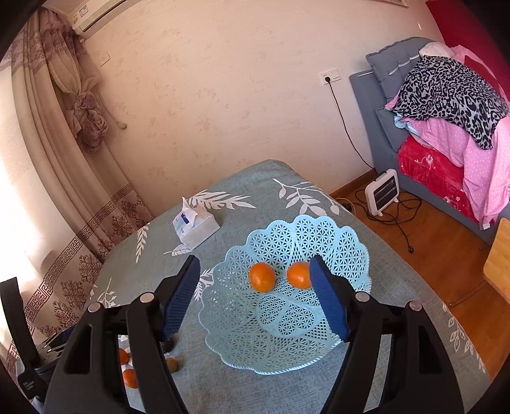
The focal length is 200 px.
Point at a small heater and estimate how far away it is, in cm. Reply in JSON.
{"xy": [381, 191], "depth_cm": 107.2}
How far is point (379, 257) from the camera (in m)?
0.214
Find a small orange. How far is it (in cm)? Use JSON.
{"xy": [261, 275], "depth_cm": 25.3}
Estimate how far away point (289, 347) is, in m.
0.175
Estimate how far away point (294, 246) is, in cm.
28.5
